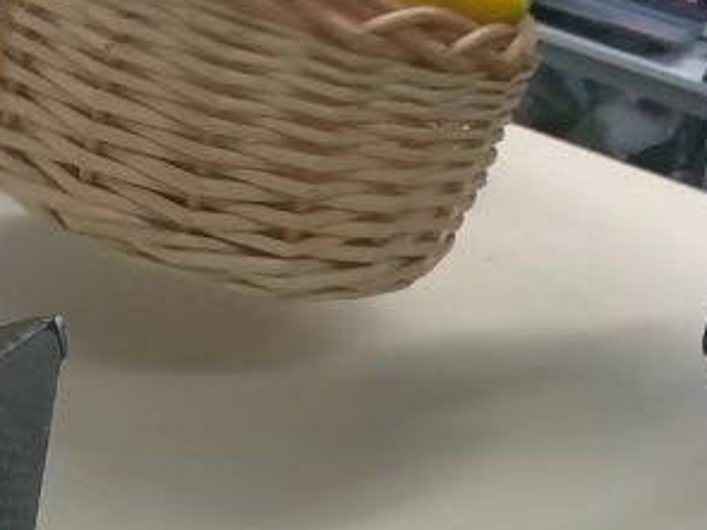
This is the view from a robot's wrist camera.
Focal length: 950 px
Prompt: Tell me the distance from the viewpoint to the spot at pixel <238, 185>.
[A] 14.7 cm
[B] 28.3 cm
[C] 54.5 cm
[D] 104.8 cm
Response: B

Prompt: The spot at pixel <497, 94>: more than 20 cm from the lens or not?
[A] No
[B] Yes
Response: B

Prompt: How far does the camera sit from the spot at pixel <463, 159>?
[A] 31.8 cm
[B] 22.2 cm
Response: A

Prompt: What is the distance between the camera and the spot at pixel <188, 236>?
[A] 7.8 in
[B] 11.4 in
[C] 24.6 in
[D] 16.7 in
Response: B

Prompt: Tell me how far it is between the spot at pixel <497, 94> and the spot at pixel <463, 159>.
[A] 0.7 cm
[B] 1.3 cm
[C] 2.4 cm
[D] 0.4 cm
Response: C

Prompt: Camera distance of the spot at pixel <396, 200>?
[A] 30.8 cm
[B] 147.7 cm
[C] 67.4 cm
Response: A

